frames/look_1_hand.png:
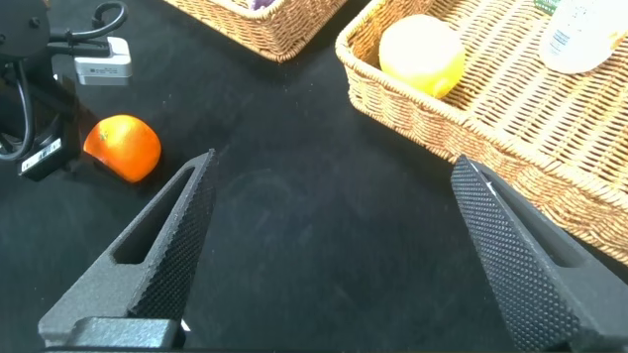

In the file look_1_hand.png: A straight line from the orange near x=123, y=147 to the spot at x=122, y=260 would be 0.292 m long.
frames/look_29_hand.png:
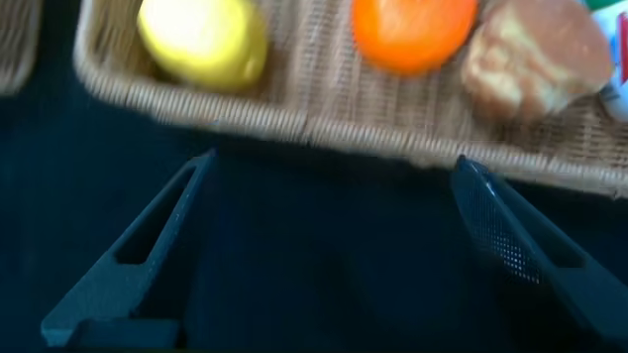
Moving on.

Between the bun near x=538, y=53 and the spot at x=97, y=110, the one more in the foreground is the bun near x=538, y=53.
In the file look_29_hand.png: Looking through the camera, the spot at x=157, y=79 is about 0.213 m away.
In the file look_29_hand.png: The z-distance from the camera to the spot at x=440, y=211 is 0.232 m.
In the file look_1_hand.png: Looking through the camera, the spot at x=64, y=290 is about 0.331 m away.
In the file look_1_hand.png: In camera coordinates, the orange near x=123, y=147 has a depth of 0.328 m.
